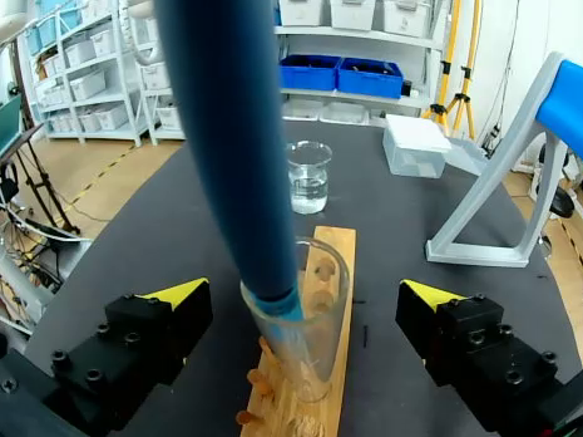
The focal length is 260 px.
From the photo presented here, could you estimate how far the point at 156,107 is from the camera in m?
2.123

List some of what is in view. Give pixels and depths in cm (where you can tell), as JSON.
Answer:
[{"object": "glass beaker", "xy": [310, 177]}, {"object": "clear box", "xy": [416, 143]}, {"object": "clear test tube", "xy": [320, 318]}, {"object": "wooden rack", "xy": [304, 412], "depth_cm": 12.1}]

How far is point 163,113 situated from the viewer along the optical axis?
6.651 ft

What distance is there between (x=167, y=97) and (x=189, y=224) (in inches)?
97.48

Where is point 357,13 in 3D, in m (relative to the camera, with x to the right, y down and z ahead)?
(0.369, -1.160, 1.141)

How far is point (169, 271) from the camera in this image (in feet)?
0.982

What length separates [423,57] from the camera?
1.655 metres

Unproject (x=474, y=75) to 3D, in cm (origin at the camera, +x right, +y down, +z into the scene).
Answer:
(155.0, -116.8, 159.9)

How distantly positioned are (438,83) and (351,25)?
65.0 cm

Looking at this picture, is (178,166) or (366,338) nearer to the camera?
(366,338)

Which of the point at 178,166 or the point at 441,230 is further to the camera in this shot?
the point at 178,166

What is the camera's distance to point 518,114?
0.164m

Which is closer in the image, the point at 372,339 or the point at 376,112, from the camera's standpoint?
the point at 372,339

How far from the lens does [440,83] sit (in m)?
1.269

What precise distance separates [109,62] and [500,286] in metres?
3.624

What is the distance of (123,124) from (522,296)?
327.4 cm

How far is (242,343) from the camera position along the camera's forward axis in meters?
0.236

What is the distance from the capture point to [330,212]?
373 mm
